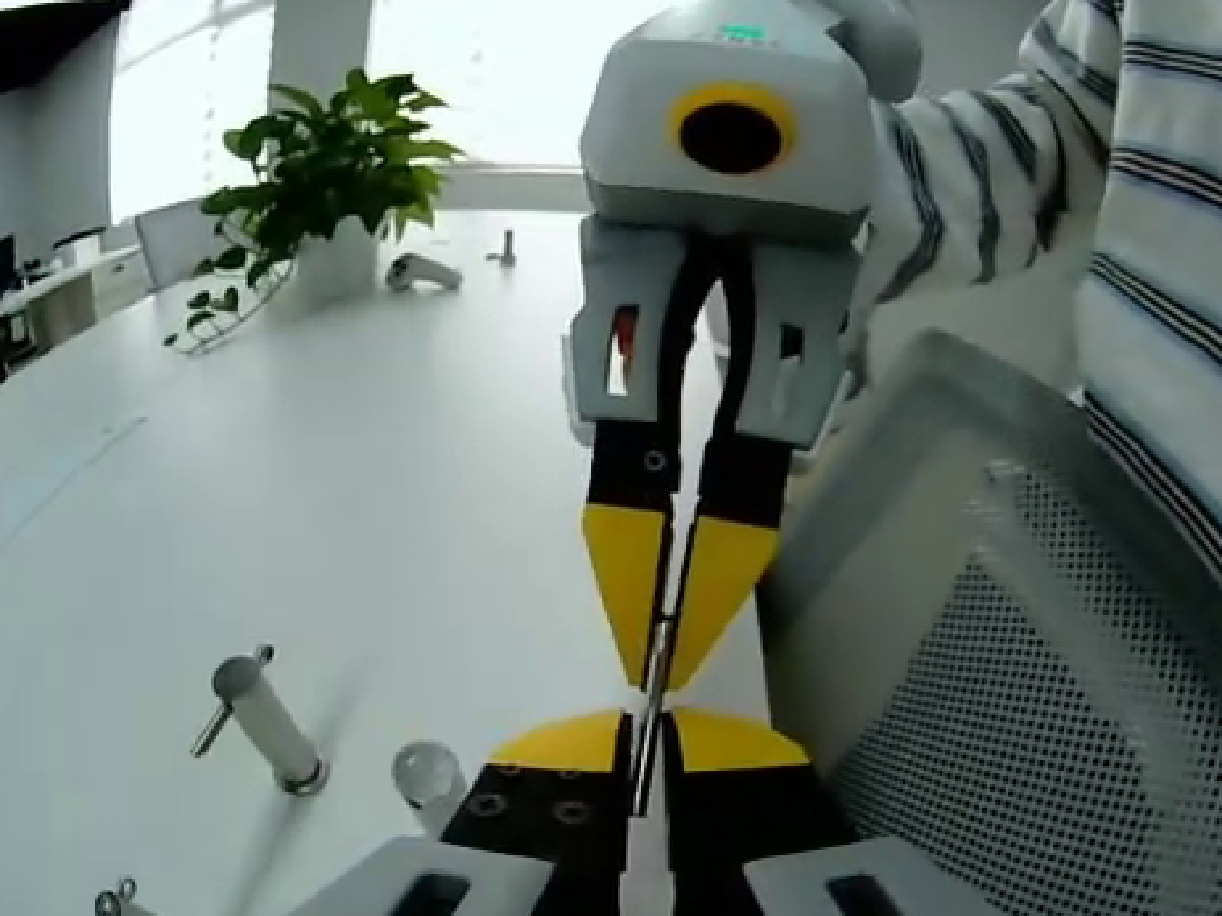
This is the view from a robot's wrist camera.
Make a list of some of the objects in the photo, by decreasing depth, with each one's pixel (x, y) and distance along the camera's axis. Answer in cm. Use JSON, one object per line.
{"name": "green potted plant", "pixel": [331, 178], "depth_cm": 62.9}
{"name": "silver metal cylinder", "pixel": [244, 685], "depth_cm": 13.8}

